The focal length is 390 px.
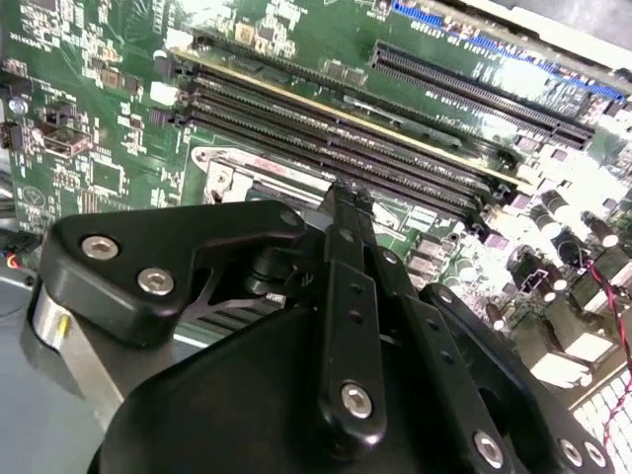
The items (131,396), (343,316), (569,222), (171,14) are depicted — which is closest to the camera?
(131,396)

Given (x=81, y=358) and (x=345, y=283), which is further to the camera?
(x=345, y=283)

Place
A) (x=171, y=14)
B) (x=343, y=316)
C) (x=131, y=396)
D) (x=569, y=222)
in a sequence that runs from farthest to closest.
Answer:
(x=569, y=222), (x=171, y=14), (x=343, y=316), (x=131, y=396)

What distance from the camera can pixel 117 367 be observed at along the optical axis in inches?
2.56

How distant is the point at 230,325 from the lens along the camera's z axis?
23.7 cm

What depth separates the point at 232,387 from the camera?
0.06 meters

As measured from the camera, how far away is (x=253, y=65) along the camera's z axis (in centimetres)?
14.1

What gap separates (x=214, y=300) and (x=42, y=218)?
17.3cm

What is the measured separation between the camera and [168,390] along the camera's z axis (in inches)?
2.26

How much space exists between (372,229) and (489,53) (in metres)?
0.08

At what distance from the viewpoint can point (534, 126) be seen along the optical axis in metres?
0.15

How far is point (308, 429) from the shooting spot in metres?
0.06

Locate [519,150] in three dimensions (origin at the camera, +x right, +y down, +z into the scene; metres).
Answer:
(0.086, -0.035, 0.163)

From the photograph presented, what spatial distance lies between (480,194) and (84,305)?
15.4 centimetres

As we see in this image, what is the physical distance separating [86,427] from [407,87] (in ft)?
0.70

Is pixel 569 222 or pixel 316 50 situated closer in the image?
pixel 316 50

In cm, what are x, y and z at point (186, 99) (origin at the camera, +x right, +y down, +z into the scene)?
(-5.1, -5.4, 15.6)

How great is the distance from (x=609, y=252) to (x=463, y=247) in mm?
64

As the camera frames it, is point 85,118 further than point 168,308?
Yes

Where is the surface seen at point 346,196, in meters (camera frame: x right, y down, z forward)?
(0.012, -0.015, 0.150)

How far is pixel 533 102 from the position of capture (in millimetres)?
151

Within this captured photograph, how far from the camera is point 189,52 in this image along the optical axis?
0.13m

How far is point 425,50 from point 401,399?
4.96 inches
